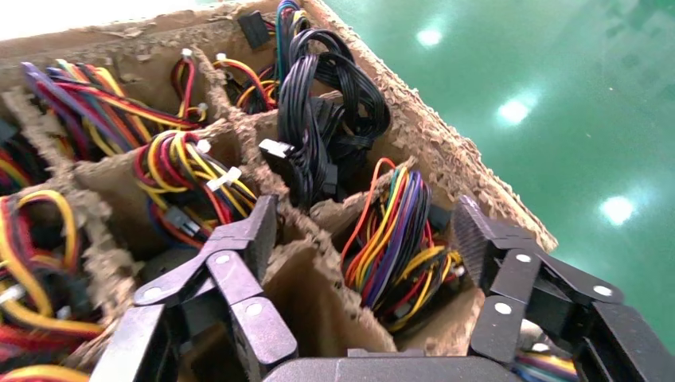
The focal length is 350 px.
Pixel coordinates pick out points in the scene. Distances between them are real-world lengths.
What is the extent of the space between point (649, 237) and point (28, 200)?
2.198 metres

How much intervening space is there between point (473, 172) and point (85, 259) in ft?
0.698

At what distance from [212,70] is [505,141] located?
178.4 cm

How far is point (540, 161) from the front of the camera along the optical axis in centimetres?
172.5

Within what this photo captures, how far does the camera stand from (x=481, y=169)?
0.695 feet

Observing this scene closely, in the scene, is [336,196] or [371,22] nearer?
[336,196]

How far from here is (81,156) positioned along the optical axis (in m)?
0.204

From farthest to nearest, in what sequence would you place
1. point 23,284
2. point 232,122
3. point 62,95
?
point 232,122, point 62,95, point 23,284

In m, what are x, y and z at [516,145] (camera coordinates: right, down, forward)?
(0.896, -0.251, 1.750)

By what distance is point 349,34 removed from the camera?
10.05 inches

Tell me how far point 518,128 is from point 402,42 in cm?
79.6

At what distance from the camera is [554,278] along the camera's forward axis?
10.3 centimetres

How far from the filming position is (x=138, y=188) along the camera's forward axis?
0.650 feet

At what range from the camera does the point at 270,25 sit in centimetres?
25.9

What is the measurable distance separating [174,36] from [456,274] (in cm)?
24.1

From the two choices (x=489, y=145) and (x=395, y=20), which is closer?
(x=489, y=145)

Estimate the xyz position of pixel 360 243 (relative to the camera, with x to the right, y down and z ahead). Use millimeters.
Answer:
(13, 30, 216)

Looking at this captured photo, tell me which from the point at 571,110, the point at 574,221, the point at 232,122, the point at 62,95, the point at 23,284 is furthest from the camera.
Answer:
the point at 571,110

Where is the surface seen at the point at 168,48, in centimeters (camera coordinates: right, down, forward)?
(-11.4, -9.7, 22.8)

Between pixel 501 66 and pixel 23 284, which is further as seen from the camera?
pixel 501 66

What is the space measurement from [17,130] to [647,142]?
8.767 ft

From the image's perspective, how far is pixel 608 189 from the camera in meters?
1.735

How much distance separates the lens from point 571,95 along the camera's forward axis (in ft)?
6.767
